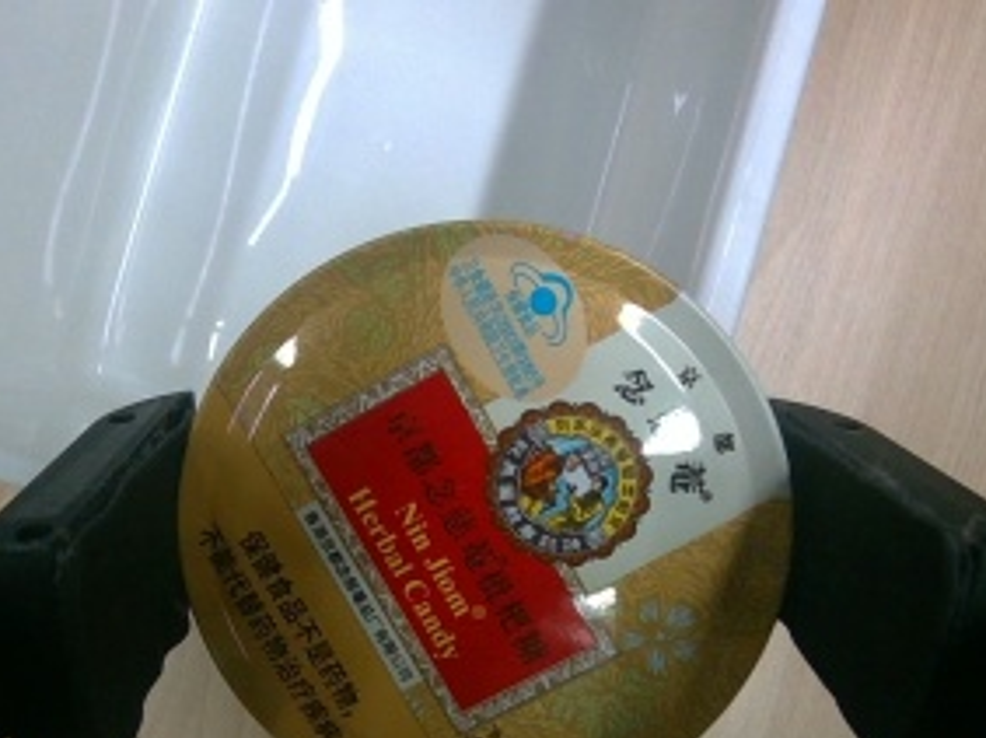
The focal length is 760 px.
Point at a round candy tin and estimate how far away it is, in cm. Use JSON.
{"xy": [487, 508], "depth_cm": 8.3}
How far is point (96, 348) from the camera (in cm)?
25.7
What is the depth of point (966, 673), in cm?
6.6
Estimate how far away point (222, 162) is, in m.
0.26
